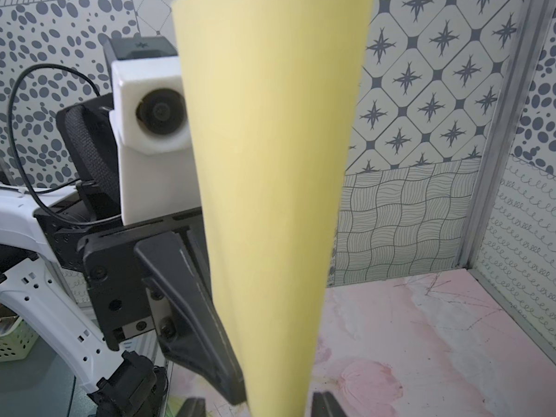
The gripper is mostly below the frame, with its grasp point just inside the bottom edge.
Report fingertip-to-paper at pixel 270,32 range. (Unit: centimetres) 9.2 cm
